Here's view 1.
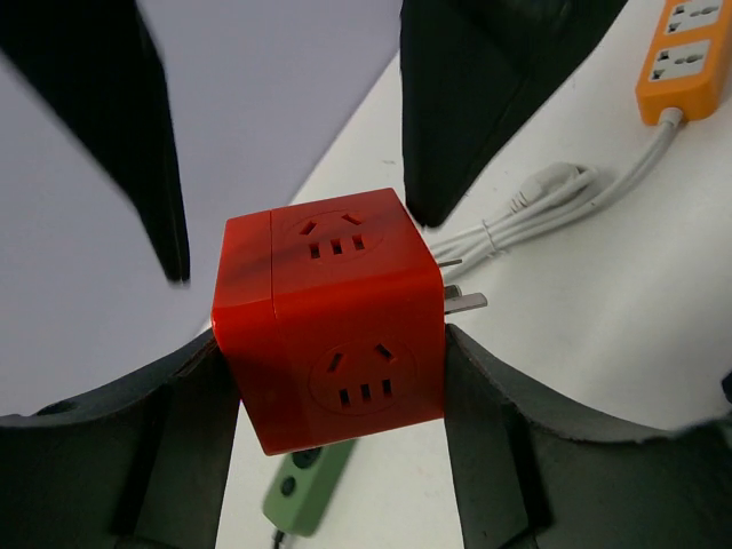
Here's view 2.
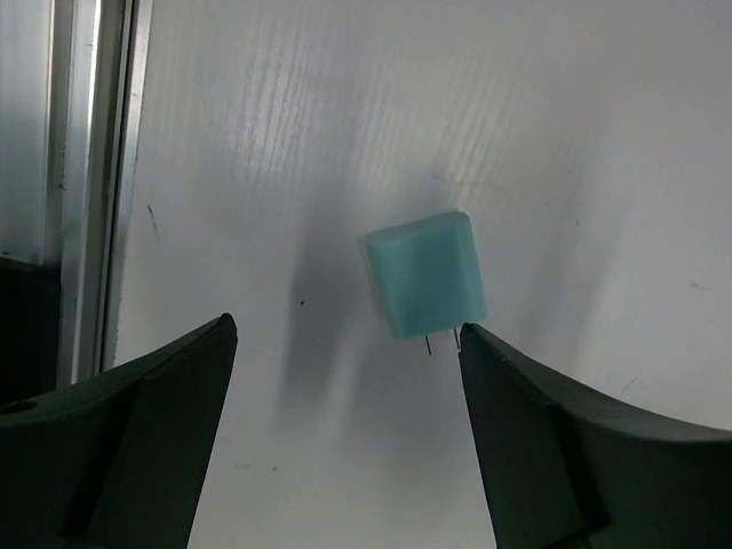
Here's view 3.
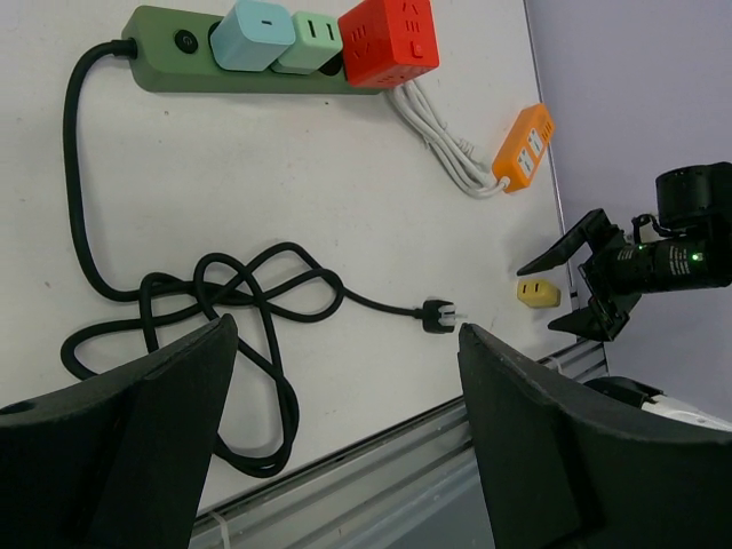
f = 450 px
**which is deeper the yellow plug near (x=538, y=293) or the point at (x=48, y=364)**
yellow plug near (x=538, y=293)

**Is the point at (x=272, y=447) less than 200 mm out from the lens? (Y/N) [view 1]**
Y.

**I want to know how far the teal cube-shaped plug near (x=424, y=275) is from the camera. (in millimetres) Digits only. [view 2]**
179

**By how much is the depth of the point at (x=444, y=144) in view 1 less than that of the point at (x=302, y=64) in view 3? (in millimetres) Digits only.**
212

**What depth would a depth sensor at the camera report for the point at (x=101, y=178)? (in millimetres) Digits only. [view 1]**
550

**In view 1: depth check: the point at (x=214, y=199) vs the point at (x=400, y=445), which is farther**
point at (x=214, y=199)

